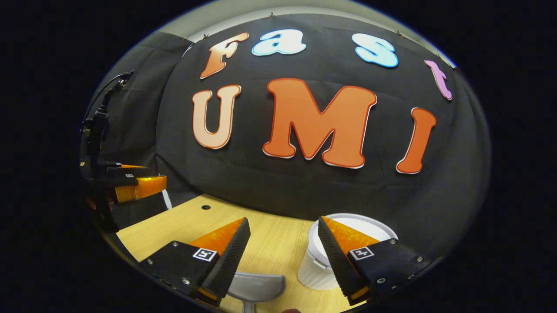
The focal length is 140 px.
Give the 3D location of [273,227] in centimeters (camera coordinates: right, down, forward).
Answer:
(-2.4, 32.4, 52.6)

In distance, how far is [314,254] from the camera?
0.619 ft

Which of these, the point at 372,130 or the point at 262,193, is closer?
the point at 372,130

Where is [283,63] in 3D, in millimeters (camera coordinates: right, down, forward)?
(14, -432, 427)

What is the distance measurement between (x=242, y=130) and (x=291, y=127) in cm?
19.9

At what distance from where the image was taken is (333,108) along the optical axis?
16.17 inches

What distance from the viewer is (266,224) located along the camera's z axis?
54.1 centimetres

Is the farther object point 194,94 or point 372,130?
point 194,94

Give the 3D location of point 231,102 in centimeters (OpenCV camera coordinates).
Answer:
(-20.2, -27.4, 51.3)

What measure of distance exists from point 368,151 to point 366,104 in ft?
0.591

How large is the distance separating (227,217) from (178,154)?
48.0cm

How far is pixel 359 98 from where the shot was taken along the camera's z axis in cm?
36.9

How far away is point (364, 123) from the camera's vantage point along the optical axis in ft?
1.272

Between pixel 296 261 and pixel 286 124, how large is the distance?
542 millimetres

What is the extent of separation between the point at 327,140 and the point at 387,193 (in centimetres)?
35.2

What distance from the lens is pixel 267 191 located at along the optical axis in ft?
1.888

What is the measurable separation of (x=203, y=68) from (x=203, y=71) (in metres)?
0.022

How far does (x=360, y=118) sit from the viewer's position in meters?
0.388

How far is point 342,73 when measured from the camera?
0.371 m

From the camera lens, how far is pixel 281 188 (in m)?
0.556

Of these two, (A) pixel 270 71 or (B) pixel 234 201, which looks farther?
(B) pixel 234 201
